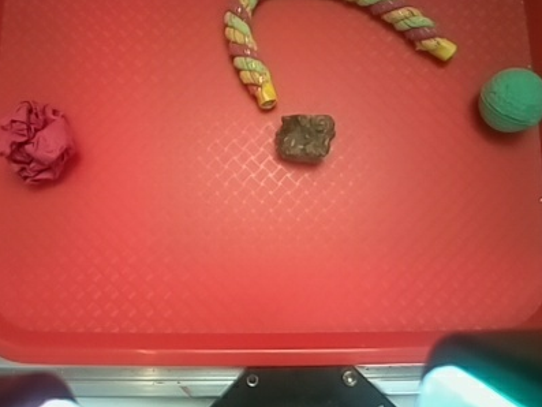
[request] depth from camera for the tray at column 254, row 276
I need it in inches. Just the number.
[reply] 11.6
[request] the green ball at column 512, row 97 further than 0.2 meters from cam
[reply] yes
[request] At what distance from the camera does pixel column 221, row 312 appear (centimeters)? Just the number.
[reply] 28.9
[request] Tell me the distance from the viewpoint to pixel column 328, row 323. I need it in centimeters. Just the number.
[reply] 29.0
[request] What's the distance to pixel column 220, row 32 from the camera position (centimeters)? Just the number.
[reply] 32.1
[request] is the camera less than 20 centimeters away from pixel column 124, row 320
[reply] no
